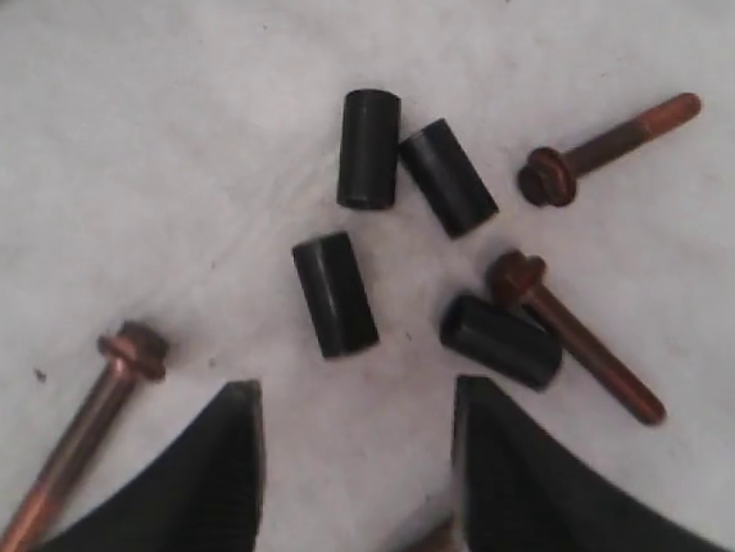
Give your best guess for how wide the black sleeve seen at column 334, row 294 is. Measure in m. 0.017m
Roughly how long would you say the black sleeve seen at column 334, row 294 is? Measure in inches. 1.3in
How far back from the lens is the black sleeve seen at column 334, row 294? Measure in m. 0.177m
